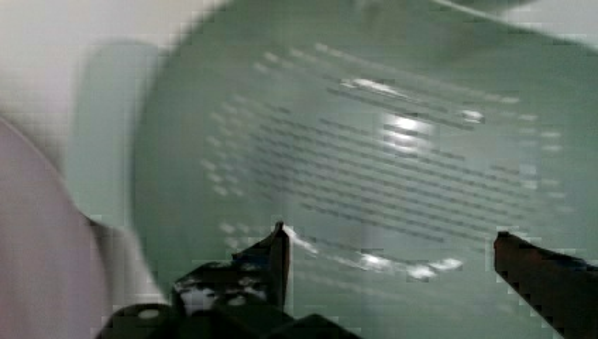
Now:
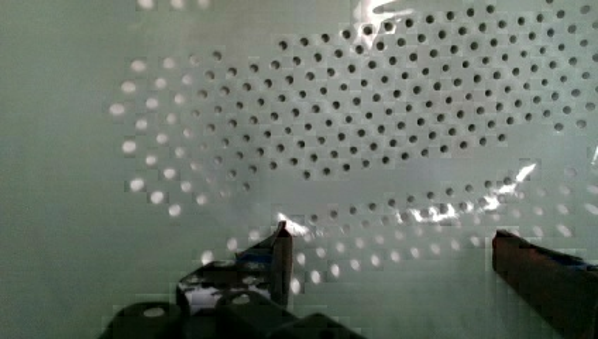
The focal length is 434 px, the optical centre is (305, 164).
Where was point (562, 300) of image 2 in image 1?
on the gripper
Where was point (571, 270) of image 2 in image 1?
on the gripper
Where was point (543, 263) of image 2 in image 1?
on the gripper
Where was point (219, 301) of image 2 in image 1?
on the gripper
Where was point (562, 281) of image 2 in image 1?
on the gripper
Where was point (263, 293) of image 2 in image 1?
on the gripper
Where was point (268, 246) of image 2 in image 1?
on the gripper
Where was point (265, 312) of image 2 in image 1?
on the gripper
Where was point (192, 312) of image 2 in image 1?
on the gripper
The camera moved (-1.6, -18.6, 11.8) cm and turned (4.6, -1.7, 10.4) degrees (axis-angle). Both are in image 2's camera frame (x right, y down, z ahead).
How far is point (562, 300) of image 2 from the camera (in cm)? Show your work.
Match in image 1: it moves with the camera, so can't triangulate
Depth ~ 12.8 cm
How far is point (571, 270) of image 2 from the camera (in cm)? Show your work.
Match in image 1: it moves with the camera, so can't triangulate
Depth ~ 12.5 cm
